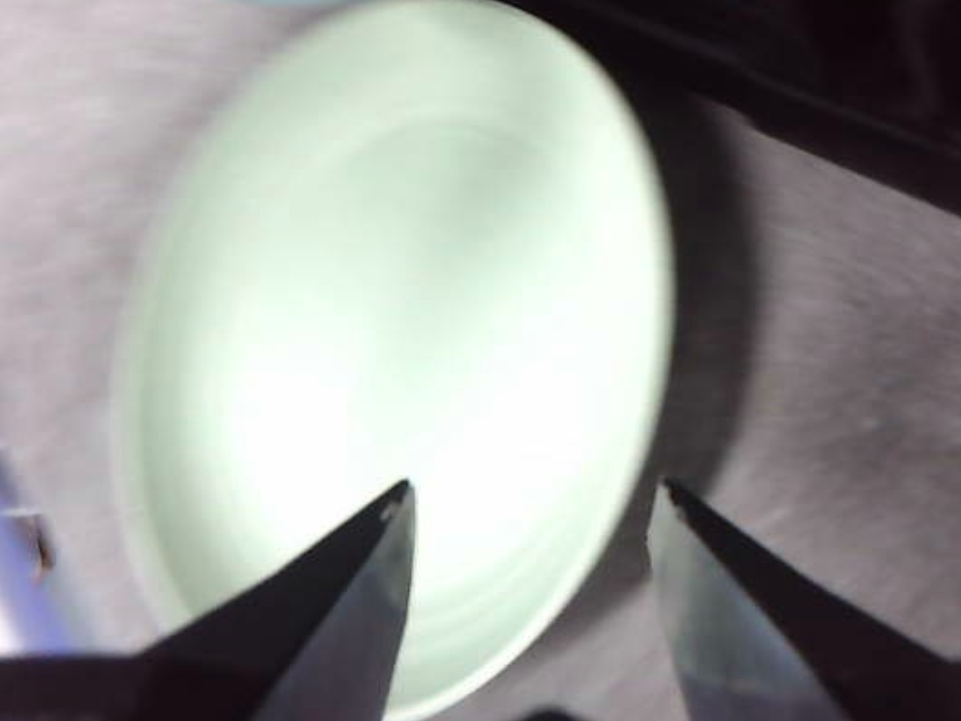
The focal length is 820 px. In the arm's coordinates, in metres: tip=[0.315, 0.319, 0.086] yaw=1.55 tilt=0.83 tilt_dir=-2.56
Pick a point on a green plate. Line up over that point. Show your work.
Green plate: at (406, 272)
Where the gripper would land: (695, 526)
Gap right in the image ≈ -0.090 m
Gap up in the image ≈ 0.078 m
Image right, in the arm's axes = (cos(yaw), sin(yaw)) = (cos(1.55), sin(1.55)) = (0.021, 1.000)
Image up, in the arm's axes = (-sin(yaw), cos(yaw)) = (-1.000, 0.021)
Move = gap right · image right + gap up · image up = -0.090 · (0.021, 1.000) + 0.078 · (-1.000, 0.021) = (-0.080, -0.088) m
New position = tip + move = (0.315, 0.319) + (-0.080, -0.088) = (0.235, 0.231) m
Distance to move = √((-0.080)² + (-0.088)²) = 0.119 m
Already lined up (within 0.02 m)? 0.119 ≥ 0.02, so no
